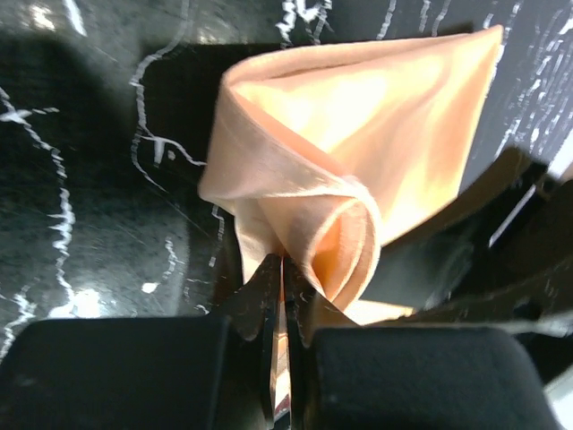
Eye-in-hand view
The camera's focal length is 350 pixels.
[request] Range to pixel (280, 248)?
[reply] 131 mm.
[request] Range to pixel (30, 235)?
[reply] 100 mm.
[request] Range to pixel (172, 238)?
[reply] 134 mm.
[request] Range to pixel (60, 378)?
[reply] 31 mm.
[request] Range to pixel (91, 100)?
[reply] 94 mm.
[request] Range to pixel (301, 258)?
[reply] 119 mm.
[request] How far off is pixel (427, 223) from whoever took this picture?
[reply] 176 mm.
